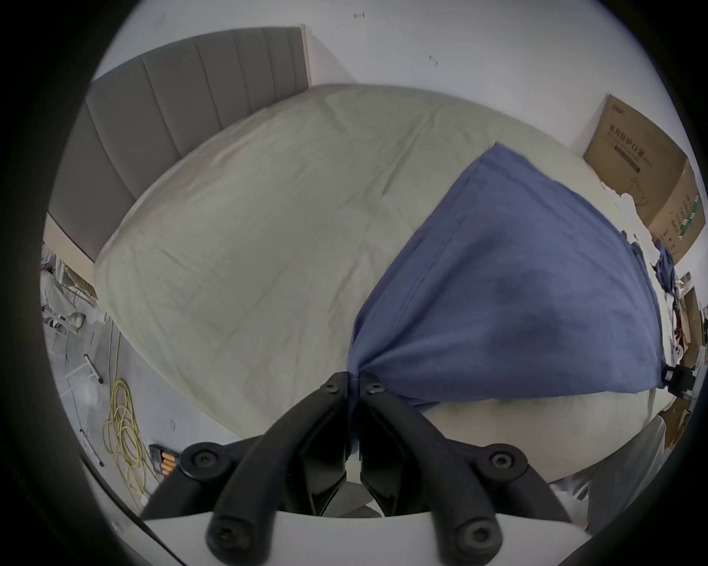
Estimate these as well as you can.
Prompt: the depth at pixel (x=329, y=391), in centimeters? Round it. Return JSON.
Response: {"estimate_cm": 8}

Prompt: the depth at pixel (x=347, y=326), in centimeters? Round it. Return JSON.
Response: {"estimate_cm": 14}

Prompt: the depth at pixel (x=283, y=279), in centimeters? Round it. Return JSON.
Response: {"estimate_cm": 16}

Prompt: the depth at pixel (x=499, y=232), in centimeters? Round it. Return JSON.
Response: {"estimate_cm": 18}

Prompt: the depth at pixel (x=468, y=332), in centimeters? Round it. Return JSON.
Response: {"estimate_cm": 13}

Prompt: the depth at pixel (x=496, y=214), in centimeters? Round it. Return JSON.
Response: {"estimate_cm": 19}

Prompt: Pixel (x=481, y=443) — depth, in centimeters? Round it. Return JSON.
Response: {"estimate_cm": 10}

